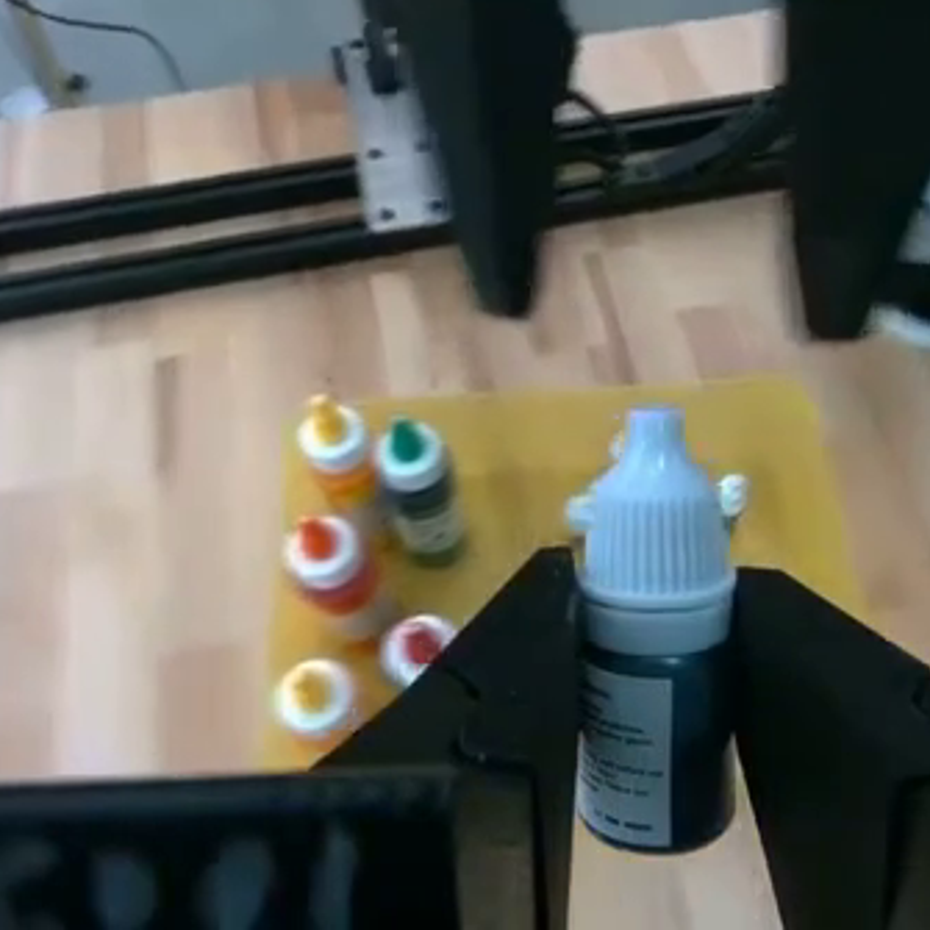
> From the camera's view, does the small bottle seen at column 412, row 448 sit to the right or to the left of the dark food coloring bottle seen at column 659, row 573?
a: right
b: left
b
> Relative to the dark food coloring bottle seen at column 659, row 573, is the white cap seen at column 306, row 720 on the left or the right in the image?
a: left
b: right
a
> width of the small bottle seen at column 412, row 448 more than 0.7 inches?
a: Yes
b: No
a
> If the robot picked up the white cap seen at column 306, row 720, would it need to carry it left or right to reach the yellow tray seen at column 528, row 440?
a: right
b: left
a
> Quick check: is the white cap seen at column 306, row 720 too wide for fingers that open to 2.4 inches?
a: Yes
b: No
b
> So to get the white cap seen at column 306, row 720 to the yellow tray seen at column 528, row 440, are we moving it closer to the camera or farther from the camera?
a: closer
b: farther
b
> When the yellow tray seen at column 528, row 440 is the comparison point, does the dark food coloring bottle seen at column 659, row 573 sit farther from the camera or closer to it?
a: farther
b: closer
b
